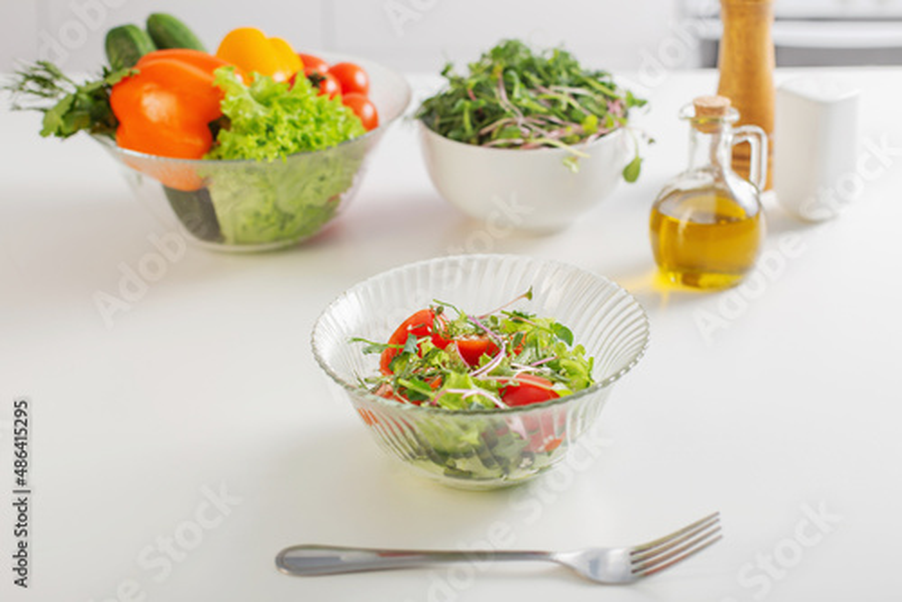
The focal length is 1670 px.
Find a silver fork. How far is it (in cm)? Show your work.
Location: (572, 559)
Endpoints: (276, 563), (717, 538)
Size in pixels = √((717 − 276)² + (563 − 538)²) = 442 px
Actual size ≈ 22.0 cm
Distance from the camera = focal length × actual size ÷ size in pixels = 1670 × 22.0 ÷ 442 = 83.1 cm
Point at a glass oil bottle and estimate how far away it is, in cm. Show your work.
Location: (711, 202)
Endpoints: (699, 287), (726, 98)
Size in pixels = √((726 − 699)² + (287 − 98)²) = 191 px
Actual size ≈ 11.9 cm
Distance from the camera = focal length × actual size ÷ size in pixels = 1670 × 11.9 ÷ 191 = 104.0 cm
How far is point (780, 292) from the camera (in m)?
1.049
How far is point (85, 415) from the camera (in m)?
0.953
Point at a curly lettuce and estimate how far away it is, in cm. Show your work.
Location: (280, 159)
Endpoints: (262, 244), (298, 78)
Size in pixels = √((298 − 262)² + (244 − 78)²) = 170 px
Actual size ≈ 10.9 cm
Distance from the camera = focal length × actual size ÷ size in pixels = 1670 × 10.9 ÷ 170 = 107.1 cm
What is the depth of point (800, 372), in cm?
96.9
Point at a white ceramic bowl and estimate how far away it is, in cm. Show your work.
Location: (524, 179)
Endpoints: (430, 175), (619, 181)
Size in pixels = √((619 − 430)² + (181 − 175)²) = 189 px
Actual size ≈ 12.3 cm
Distance from the camera = focal length × actual size ÷ size in pixels = 1670 × 12.3 ÷ 189 = 108.7 cm
